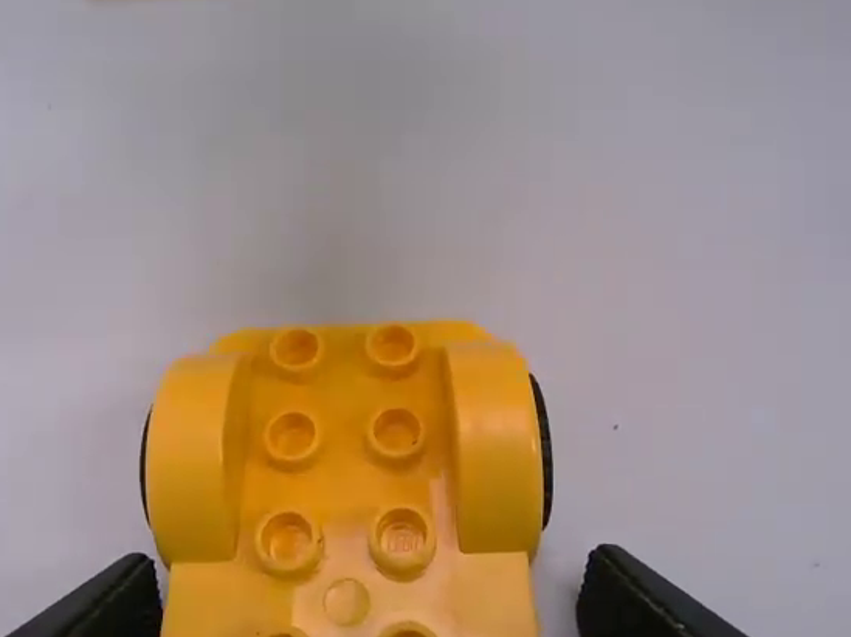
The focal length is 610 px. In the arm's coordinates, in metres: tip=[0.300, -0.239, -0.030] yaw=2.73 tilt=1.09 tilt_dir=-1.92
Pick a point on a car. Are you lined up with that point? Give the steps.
Car: at (343, 506)
Spot straight below the gripper: (371, 583)
Gap right in the picture ≈ -0.001 m
Gap up in the picture ≈ 0.005 m
Picture right, in the arm's axes = (cos(yaw), sin(yaw)) = (cos(2.73), sin(2.73)) = (-0.916, 0.400)
Picture up, in the arm's axes = (-sin(yaw), cos(yaw)) = (-0.400, -0.916)
Move = gap right × picture right + gap up × picture up = -0.001 × (-0.916, 0.400) + 0.005 × (-0.400, -0.916) = (-0.001, -0.005) m
Target = tip + move = (0.300, -0.239) + (-0.001, -0.005) = (0.299, -0.244) m
Length of the move = √((-0.001)² + (-0.005)²) = 0.005 m
Lined up (within 0.02 m)? 0.005 < 0.02, so yes
